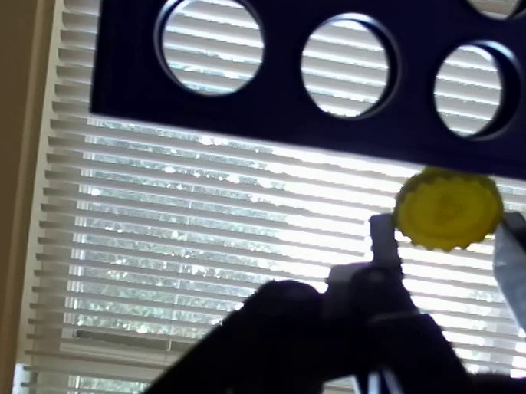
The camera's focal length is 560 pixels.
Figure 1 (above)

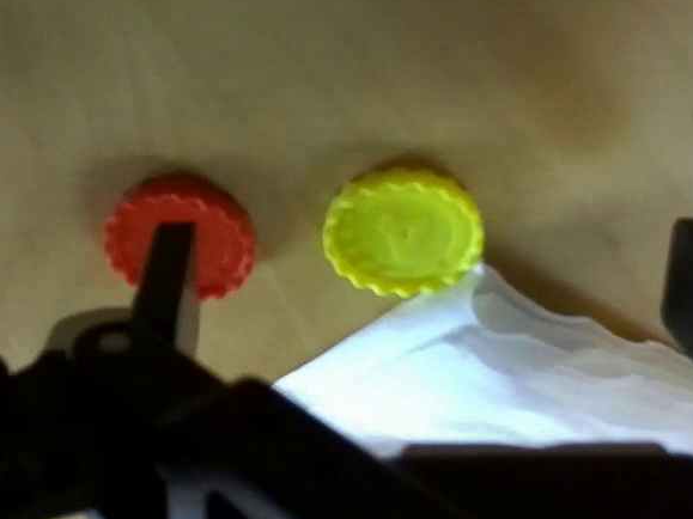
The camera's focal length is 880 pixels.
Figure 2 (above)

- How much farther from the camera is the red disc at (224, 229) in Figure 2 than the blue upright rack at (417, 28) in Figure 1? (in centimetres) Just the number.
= 3.6
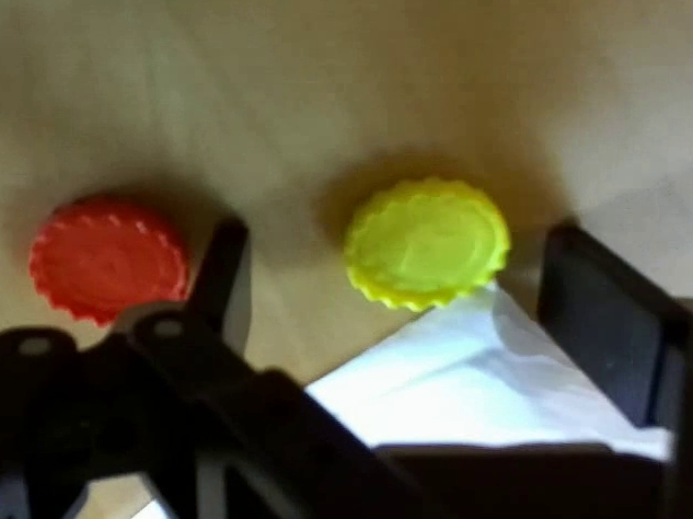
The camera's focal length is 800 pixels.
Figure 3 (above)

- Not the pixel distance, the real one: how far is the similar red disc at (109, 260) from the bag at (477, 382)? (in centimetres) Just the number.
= 8.3
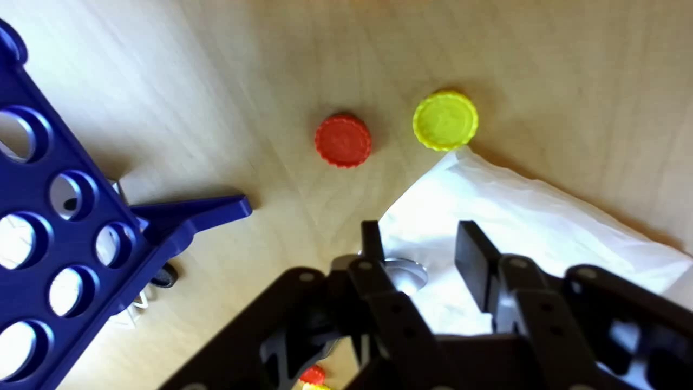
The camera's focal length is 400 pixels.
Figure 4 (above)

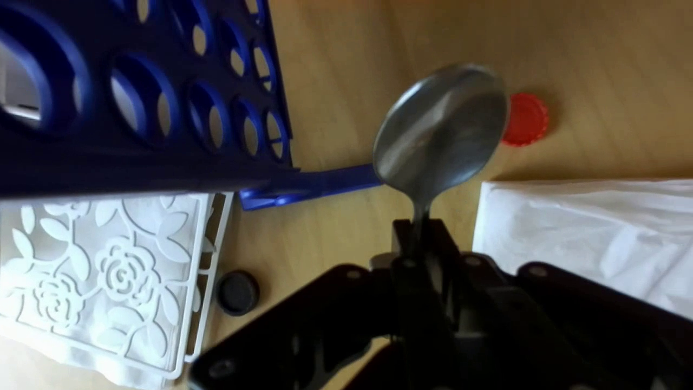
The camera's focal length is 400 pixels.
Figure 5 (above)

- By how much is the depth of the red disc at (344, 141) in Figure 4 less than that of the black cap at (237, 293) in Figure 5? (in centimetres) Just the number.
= 5.9
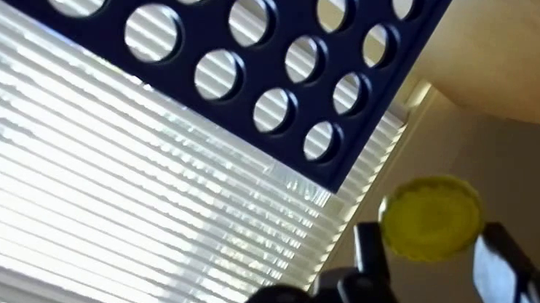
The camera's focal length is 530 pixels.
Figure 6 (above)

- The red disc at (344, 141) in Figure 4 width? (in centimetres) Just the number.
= 3.2
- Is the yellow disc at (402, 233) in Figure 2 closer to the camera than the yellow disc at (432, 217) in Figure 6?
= No.
